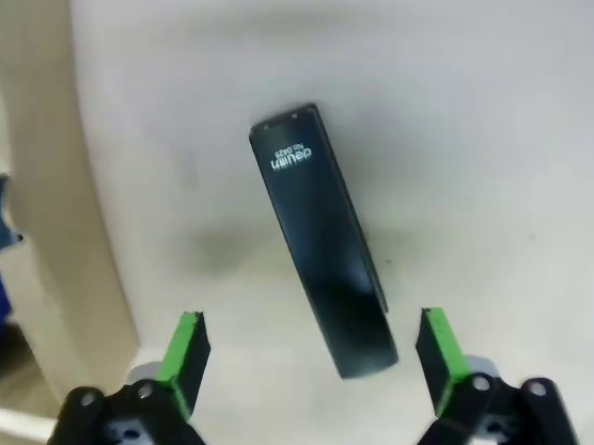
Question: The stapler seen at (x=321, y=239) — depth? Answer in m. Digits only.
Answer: 0.148

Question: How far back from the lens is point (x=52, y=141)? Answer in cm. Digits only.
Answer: 15.3

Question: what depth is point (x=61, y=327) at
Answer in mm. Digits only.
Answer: 147

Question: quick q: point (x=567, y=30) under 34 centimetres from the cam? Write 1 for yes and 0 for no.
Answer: 1

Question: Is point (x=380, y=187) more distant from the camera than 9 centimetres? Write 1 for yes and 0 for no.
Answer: 1

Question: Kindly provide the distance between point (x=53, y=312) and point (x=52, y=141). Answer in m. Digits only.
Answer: 0.079

